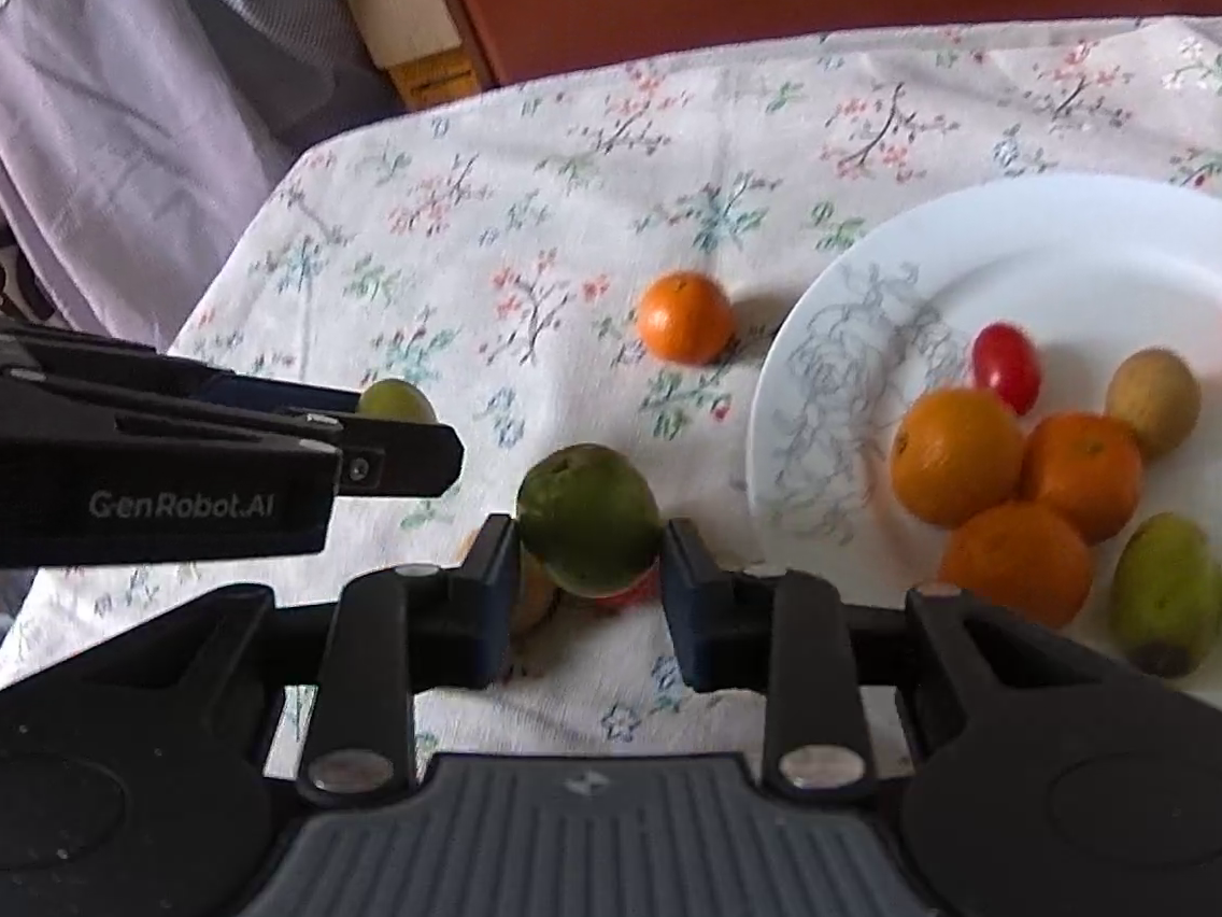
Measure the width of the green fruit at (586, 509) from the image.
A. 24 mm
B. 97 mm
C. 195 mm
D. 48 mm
A

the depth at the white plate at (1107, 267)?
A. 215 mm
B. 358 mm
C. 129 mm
A

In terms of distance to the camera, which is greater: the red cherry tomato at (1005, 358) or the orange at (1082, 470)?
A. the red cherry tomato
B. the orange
A

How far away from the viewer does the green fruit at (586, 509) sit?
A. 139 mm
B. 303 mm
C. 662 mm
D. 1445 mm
A

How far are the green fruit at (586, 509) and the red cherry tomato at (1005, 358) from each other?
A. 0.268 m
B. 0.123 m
B

